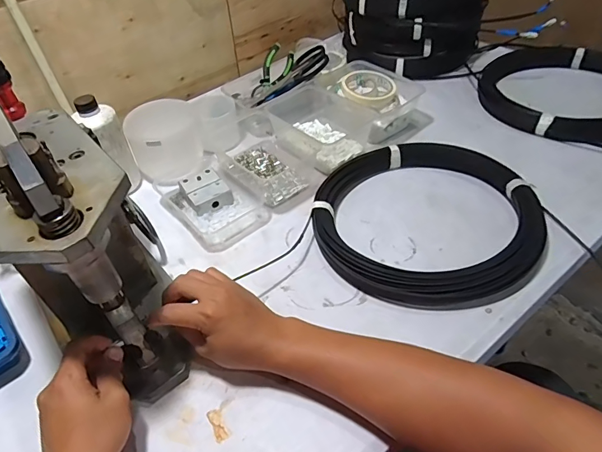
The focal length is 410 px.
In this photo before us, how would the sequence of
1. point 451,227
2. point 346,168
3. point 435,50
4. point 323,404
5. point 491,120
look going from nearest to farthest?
point 323,404 < point 451,227 < point 346,168 < point 491,120 < point 435,50

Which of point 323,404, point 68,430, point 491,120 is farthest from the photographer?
point 491,120

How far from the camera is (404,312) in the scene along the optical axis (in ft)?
1.587

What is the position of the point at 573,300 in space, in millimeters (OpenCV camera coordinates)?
(814, 228, 1315)

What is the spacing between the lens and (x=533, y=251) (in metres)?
0.515

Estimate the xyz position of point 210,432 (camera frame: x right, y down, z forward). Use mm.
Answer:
(-91, 208, 399)

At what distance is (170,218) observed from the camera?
632mm

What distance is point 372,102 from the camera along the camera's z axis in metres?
0.720

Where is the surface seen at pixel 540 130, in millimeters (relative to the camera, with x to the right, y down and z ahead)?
(379, -152, 697)

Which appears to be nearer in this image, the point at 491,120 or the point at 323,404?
the point at 323,404

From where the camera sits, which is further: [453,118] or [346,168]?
[453,118]

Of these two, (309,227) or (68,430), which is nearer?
(68,430)

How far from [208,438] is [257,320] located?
12.6cm

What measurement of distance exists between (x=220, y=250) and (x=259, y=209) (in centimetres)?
9.3

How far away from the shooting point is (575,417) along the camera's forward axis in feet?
1.025

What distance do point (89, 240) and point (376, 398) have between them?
278 millimetres

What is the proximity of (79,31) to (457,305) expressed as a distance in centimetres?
83.3

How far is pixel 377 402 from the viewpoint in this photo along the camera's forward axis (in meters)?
0.367

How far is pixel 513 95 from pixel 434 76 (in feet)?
0.507

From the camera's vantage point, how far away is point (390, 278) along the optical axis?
50.2 cm

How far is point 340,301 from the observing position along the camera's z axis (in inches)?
20.02

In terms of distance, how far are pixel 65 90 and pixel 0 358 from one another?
590 millimetres

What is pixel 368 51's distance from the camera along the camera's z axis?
34.63 inches
